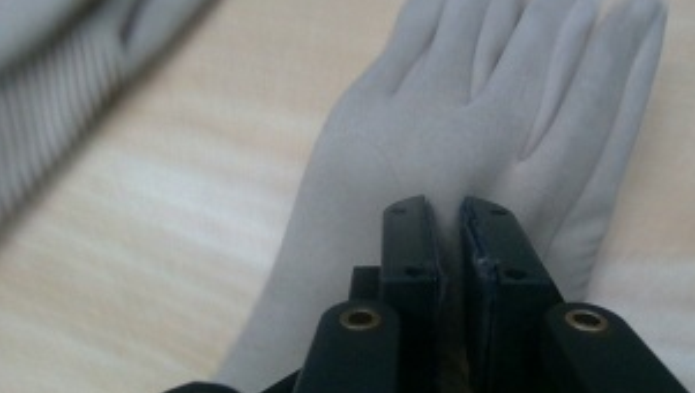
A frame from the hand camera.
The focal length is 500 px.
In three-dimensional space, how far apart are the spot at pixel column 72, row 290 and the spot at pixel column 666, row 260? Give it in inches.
6 in
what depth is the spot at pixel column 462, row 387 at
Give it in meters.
0.08 m
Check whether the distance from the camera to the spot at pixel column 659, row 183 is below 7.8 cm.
Nope
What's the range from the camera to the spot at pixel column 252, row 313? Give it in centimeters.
13 cm
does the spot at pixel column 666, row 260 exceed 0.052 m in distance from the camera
Yep
